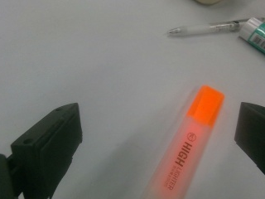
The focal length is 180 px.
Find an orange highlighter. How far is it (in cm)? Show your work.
Pixel: (185, 149)
Edges: (173, 139), (202, 152)
Apparent size = √((202 - 173)² + (152 - 139)²) = 32 px
Real size ≈ 2.7 cm
Depth = focal length × real size / apparent size = 180 × 2.7 / 32 = 15.2 cm
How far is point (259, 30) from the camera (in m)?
0.208
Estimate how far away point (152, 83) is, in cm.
18.5
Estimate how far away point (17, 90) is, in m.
0.171
